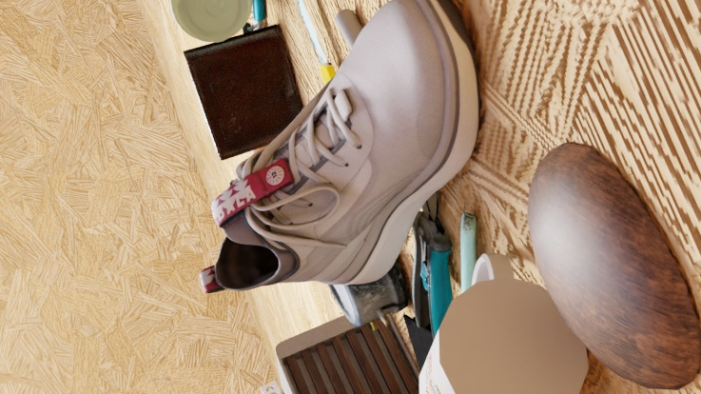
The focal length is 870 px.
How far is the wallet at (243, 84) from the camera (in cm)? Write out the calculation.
Edges: (231, 38), (266, 145)
Actual span ≈ 11.4 cm
Apparent span = sqrt((266 - 231)^2 + (145 - 38)^2) = 113 px
Distance from the camera = focal length * actual span / apparent span = 870 * 11.4 / 113 = 87.8 cm
